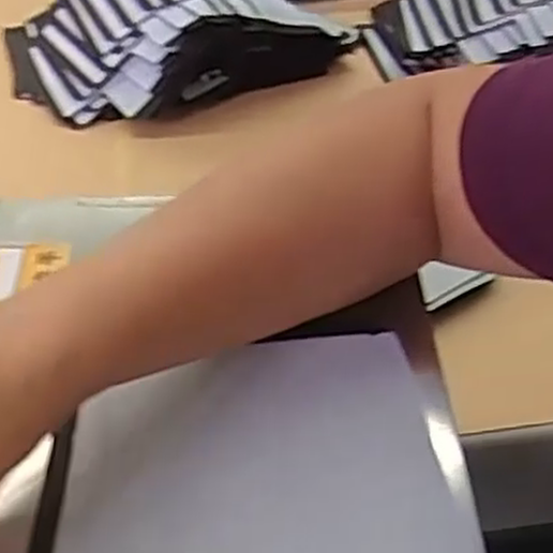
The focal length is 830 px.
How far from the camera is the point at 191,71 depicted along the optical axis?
725 millimetres

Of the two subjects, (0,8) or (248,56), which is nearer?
(248,56)

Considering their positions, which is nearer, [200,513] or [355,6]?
[200,513]

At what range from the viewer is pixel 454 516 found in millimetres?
290

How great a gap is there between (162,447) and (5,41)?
0.636 m

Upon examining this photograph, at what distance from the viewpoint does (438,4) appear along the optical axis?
32.50 inches

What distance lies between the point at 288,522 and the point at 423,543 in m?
0.048

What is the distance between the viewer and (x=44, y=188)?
0.744 m

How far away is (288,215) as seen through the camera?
31.1 cm

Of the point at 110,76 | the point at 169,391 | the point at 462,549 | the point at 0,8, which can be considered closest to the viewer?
the point at 462,549

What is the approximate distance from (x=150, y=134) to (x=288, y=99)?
5.07 inches

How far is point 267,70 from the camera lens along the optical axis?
755 mm

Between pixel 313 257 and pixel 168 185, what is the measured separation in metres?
0.429

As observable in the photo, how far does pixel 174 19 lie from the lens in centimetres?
69.6

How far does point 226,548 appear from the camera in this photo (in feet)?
0.908

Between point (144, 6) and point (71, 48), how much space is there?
0.257 ft

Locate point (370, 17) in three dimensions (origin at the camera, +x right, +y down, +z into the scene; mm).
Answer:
(95, -253, 862)

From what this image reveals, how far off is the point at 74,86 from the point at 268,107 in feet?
0.531

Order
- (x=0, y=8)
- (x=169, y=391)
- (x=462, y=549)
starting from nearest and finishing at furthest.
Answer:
(x=462, y=549)
(x=169, y=391)
(x=0, y=8)

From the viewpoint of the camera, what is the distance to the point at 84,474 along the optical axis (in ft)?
0.954

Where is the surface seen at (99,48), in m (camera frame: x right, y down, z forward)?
(-0.145, -0.185, 0.726)

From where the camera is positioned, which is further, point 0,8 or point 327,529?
point 0,8

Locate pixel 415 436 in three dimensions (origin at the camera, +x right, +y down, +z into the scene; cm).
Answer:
(5.5, 6.3, 31.8)
